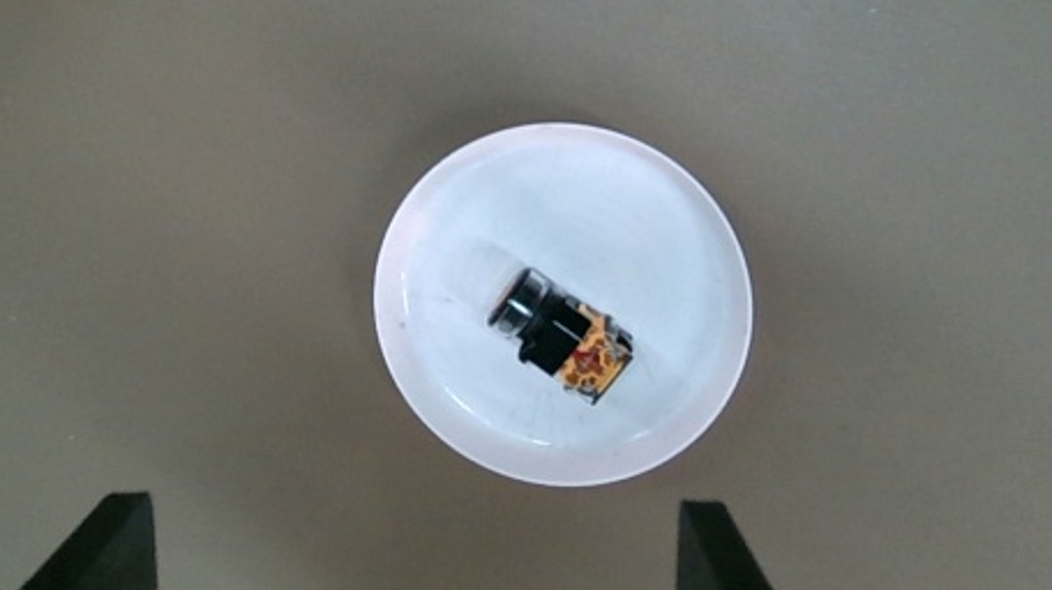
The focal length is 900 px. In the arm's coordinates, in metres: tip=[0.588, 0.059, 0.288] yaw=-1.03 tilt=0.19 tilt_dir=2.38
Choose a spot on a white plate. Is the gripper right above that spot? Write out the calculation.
White plate: at (577, 203)
Where the gripper would land: (562, 222)
Error right in the image ~ 0.007 m
Error up in the image ~ 0.010 m
Image right, in the arm's axes = (cos(yaw), sin(yaw)) = (cos(-1.03), sin(-1.03)) = (0.515, -0.857)
Image up, in the arm's axes = (-sin(yaw), cos(yaw)) = (0.857, 0.515)
Move = error right * image right + error up * image up = 0.007 * (0.515, -0.857) + 0.010 * (0.857, 0.515) = (0.012, -0.001) m
Target = tip + move = (0.588, 0.059) + (0.012, -0.001) = (0.600, 0.058) m
Distance to move = sqrt(0.012**2 + (-0.001)**2) = 0.012 m
Lined up (within 0.02 m)? 0.012 < 0.02, so yes
